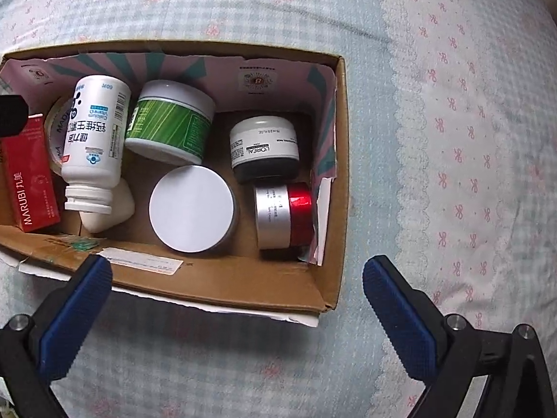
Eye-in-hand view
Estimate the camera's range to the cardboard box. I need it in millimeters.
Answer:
186
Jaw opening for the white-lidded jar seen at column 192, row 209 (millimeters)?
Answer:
69
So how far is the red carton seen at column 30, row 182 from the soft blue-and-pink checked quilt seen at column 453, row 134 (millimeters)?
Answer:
430
